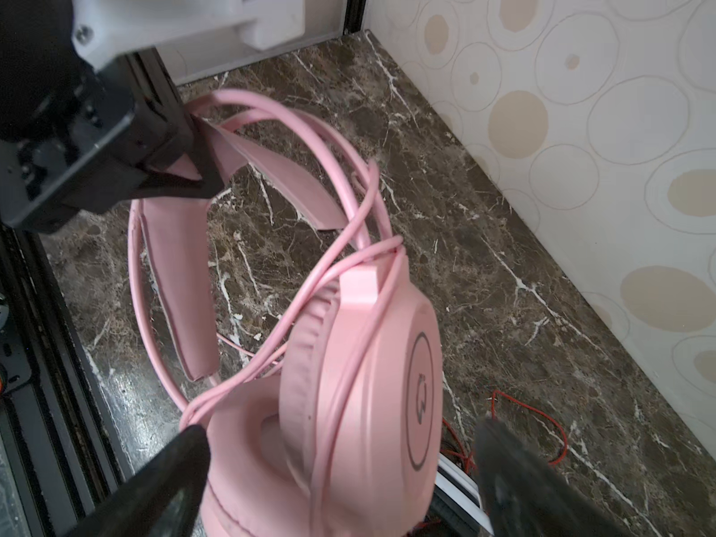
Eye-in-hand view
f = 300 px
Input: Going sideways, which direction moves the gripper away from the earcup at (x=378, y=395): right or left?
A) right
B) left
Output: B) left
Input: What should the robot do to move the earcup at (x=378, y=395) to where the pink headset at (x=360, y=334) is? Give the distances along the camera's left/right, up/down and forward/back. (in centimeters) Round it.
Output: 1 centimetre left; 2 centimetres up; 1 centimetre forward
